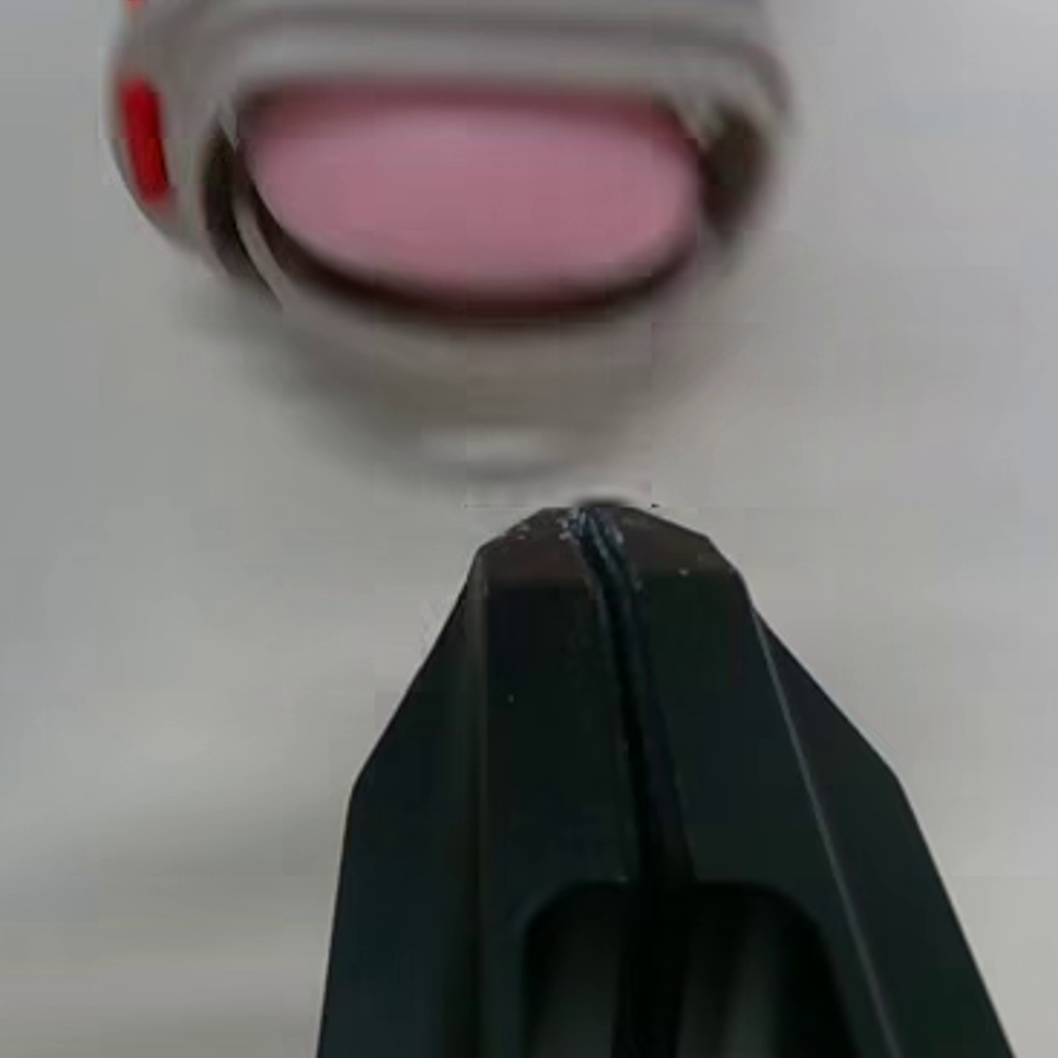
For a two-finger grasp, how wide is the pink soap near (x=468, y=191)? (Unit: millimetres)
22 mm
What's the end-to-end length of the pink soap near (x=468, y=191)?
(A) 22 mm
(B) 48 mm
B
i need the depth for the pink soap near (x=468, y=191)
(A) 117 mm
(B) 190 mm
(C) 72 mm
A
